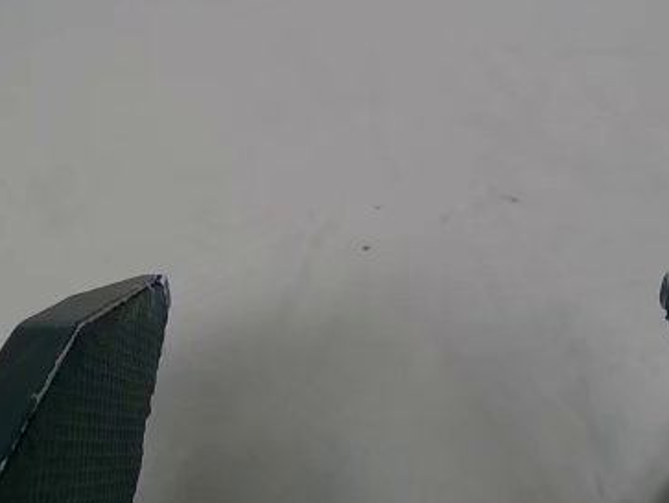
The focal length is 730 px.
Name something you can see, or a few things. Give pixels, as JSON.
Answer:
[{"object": "table", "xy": [351, 67]}]

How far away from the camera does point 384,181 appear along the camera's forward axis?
0.670ft

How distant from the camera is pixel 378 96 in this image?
23.2 cm

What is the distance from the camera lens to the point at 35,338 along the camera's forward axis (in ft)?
0.246

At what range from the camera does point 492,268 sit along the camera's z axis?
0.177 meters

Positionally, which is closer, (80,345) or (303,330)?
(80,345)

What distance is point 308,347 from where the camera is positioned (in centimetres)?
16.5

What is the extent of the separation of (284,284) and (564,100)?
4.22 inches

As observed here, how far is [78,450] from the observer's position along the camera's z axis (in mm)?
73

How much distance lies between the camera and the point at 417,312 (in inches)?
6.69

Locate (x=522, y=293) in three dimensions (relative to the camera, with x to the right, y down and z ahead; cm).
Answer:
(4.4, 1.0, 17.0)

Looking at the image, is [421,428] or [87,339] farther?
[421,428]

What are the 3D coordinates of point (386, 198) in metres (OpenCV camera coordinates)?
(0.014, -0.015, 0.199)

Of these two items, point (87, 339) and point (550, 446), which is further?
point (550, 446)

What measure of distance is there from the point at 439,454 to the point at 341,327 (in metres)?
0.039

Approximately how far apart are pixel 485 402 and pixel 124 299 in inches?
3.37

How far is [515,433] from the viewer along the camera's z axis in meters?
0.144

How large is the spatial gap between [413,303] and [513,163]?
58mm
